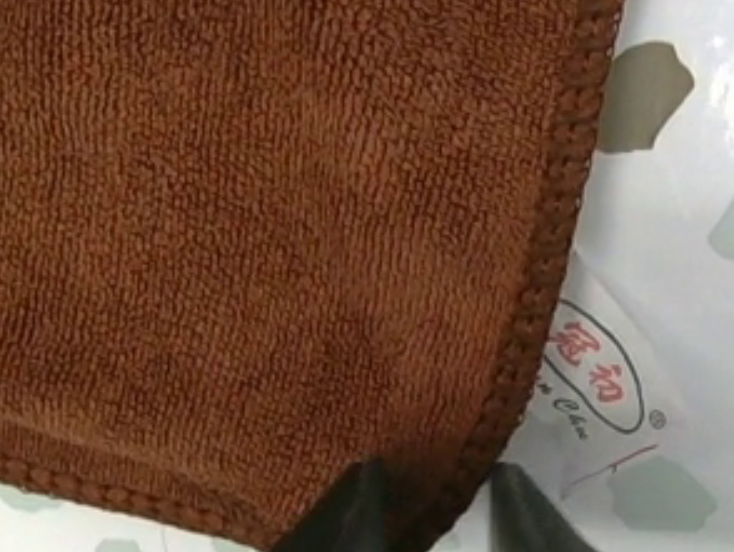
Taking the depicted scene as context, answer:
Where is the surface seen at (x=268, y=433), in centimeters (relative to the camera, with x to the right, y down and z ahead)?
(-1.5, 2.5, 15.4)

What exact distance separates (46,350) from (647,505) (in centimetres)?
9.8

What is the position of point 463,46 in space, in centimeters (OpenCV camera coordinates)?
(1.2, -2.8, 12.5)

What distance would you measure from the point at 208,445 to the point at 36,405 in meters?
0.03

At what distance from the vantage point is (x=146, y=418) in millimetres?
157

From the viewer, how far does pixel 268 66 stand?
13.1cm

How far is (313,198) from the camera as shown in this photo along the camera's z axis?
13.8 centimetres

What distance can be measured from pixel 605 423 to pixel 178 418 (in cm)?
6.7

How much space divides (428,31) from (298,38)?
0.054 feet

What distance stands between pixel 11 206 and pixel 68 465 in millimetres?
47

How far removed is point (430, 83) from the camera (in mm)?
127

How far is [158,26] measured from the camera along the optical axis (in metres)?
0.13

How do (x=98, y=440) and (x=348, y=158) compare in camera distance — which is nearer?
(x=348, y=158)

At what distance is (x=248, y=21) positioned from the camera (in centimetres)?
12.9

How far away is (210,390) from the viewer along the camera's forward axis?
153 millimetres

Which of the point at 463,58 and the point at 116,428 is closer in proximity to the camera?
the point at 463,58

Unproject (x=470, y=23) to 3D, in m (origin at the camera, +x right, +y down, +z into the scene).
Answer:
(0.013, -0.031, 0.124)

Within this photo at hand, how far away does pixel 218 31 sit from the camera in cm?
13.1

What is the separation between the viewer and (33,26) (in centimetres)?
13.6

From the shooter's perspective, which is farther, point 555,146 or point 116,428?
point 116,428

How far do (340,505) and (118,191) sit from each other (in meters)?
0.06
